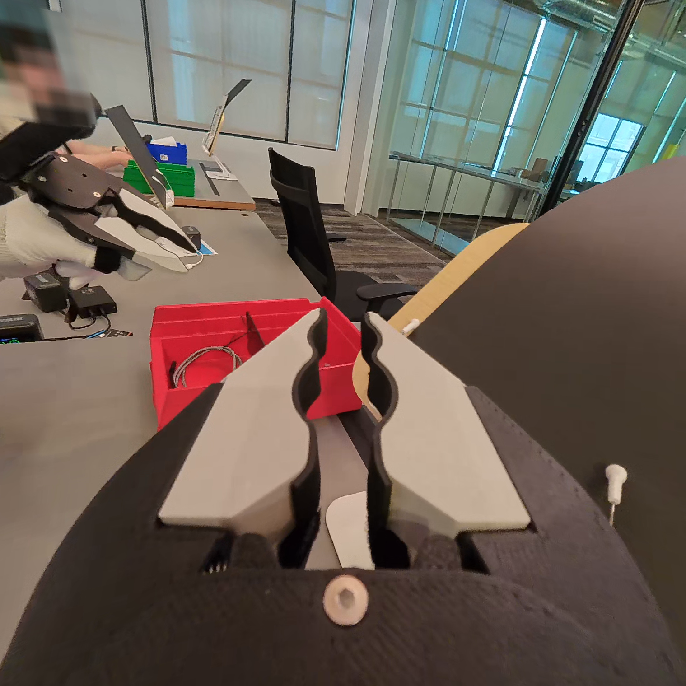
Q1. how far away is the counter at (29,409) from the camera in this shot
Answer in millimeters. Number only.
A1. 475

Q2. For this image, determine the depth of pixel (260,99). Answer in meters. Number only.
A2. 4.507

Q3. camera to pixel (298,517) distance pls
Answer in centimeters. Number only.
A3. 7.2

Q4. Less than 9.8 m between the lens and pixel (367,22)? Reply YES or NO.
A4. YES.

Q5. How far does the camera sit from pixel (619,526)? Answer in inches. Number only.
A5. 8.0

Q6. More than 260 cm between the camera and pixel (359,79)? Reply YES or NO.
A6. YES.

